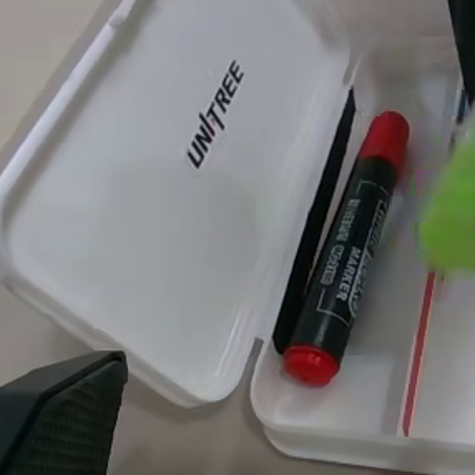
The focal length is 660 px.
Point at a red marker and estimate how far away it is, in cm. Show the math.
Position in the image: (346, 254)
Edges: (328, 239), (373, 256)
Apparent span = √((373 − 328)² + (256 − 239)²) = 48 px
Actual span ≈ 1.8 cm
Distance from the camera = focal length × actual span ÷ apparent span = 660 × 1.8 ÷ 48 = 24.8 cm
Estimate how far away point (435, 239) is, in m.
0.17
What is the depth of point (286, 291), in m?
0.25
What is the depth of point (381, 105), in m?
0.30
